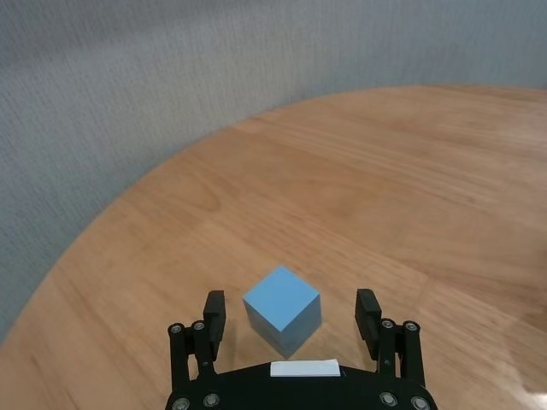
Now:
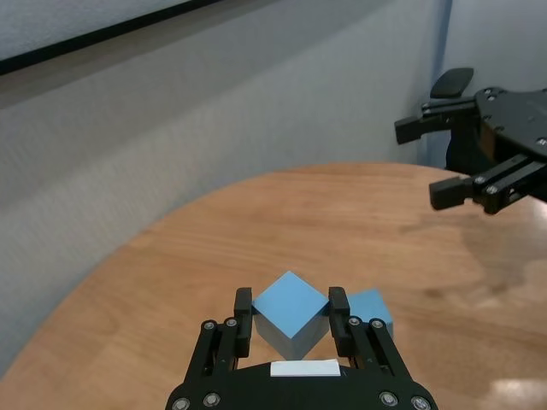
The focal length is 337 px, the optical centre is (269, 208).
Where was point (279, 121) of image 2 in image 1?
[426, 35]
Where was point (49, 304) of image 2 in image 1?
[139, 168]
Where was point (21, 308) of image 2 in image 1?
[113, 163]
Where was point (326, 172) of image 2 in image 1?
[497, 96]
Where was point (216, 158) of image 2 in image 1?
[349, 57]
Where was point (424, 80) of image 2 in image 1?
out of view
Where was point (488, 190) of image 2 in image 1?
out of view
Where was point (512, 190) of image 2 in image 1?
out of view
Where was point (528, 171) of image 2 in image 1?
out of view
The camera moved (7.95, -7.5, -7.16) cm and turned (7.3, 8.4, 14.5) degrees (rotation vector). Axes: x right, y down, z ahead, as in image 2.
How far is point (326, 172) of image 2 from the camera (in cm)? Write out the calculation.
In image 1: (497, 96)
Lens distortion: small
Without the rotation = (497, 96) rotated by (-7.3, -8.4, -14.5) degrees = (399, 107)
Parallax in x = 399 − 326 = 73 px
Pixels from centre = 399 − 269 = 130 px
Depth = (focal length × move right − pixels from centre × move ahead) / parallax = (337 × 7.95 − 130 × (-7.16)) / 73 = (2679.15 − (-930.8)) / 73 = 3609.95 / 73 = 49.5 cm
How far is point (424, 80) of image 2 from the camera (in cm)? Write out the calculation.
In image 1: out of view, so can't triangulate
Estimated depth ≈ 115.0 cm
